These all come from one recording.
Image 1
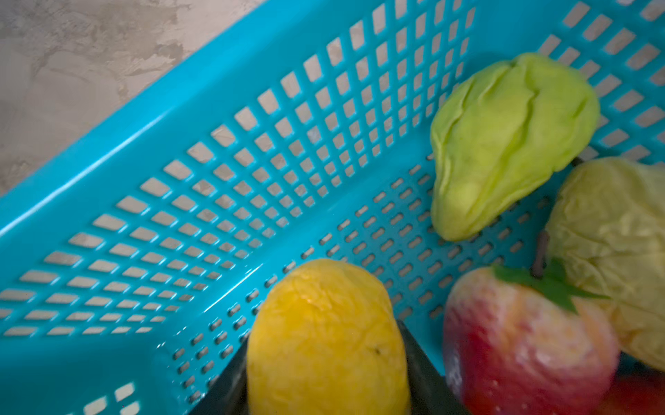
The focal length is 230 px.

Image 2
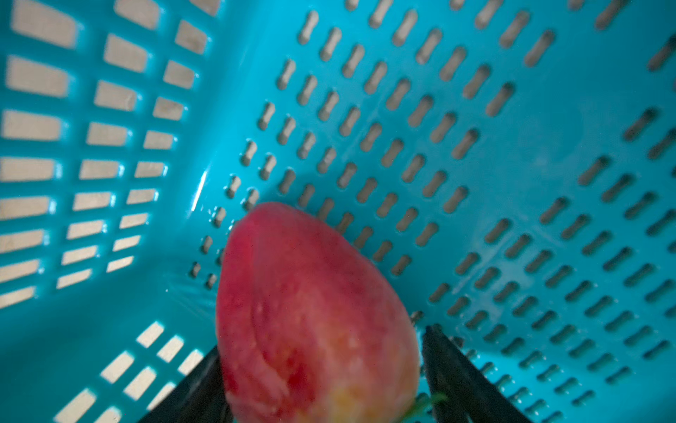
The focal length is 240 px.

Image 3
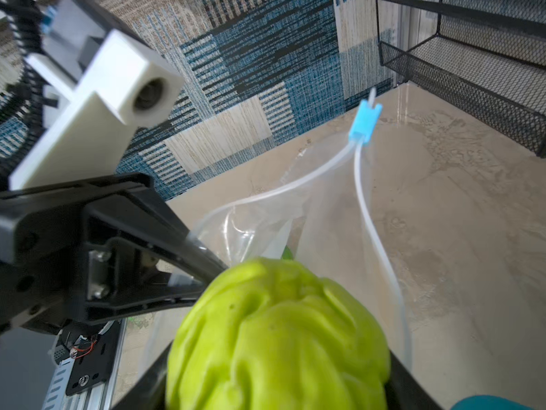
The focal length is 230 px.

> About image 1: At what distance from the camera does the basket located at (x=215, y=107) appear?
roughly 8.0cm
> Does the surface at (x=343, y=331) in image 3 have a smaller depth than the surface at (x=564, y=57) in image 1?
yes
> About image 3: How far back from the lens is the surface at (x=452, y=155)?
roughly 37.5cm
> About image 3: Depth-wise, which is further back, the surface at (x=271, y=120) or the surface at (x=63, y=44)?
the surface at (x=271, y=120)
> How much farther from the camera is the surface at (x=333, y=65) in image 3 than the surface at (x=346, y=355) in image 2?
48.2cm
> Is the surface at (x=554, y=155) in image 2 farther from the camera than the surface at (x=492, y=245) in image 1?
no
